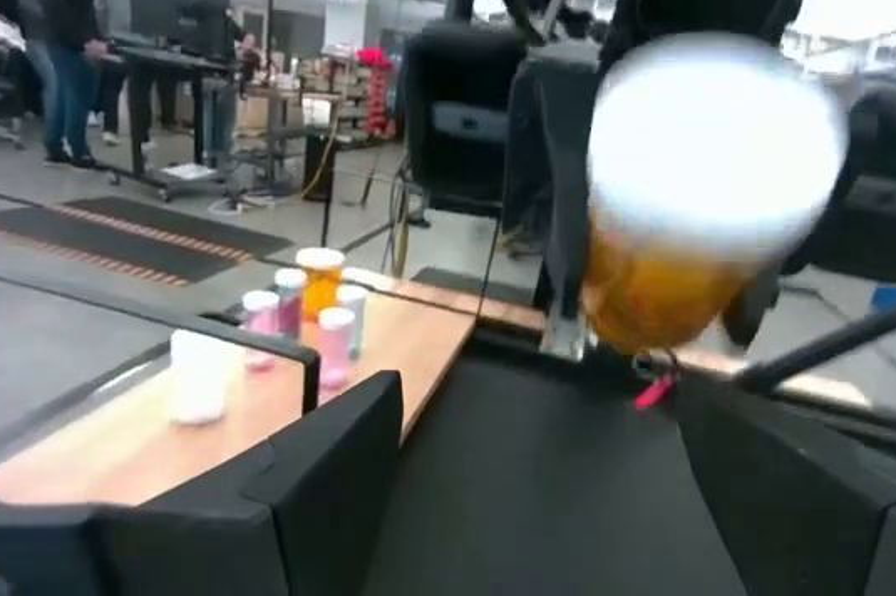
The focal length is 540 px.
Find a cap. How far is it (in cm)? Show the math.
Pixel: (715, 136)
Opposite edges: (592, 124), (839, 171)
Span in the image = √((839 − 592)² + (171 − 124)²) = 251 px
Actual span ≈ 4.5 cm
Distance = focal length × actual span / span in the image = 540 × 4.5 / 251 = 9.7 cm
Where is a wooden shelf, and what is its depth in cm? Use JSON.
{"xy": [406, 354], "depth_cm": 52.2}
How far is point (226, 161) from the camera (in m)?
4.09
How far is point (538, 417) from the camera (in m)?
0.54
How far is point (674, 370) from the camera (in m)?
0.64
